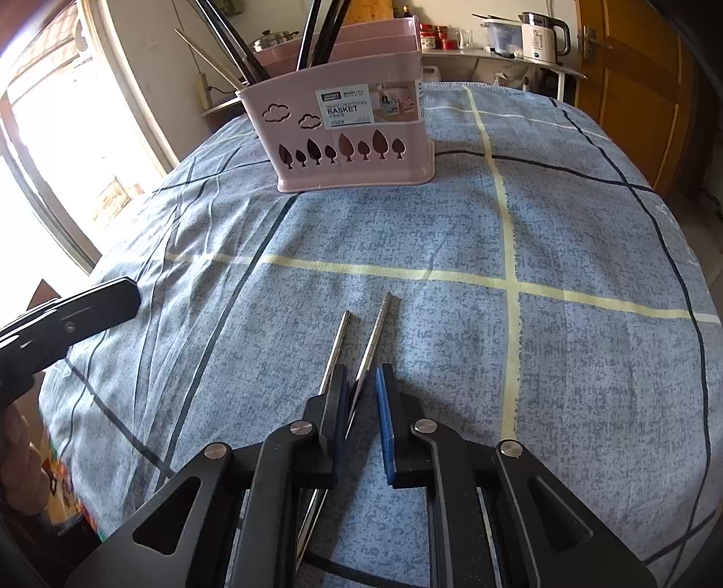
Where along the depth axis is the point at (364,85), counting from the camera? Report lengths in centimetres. 14.6 centimetres
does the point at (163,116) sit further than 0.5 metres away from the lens yes
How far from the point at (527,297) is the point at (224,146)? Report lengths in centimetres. 50.1 centimetres
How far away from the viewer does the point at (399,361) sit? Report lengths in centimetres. 12.7 centimetres
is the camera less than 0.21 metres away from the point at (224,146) no
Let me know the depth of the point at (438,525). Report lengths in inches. 1.7 inches
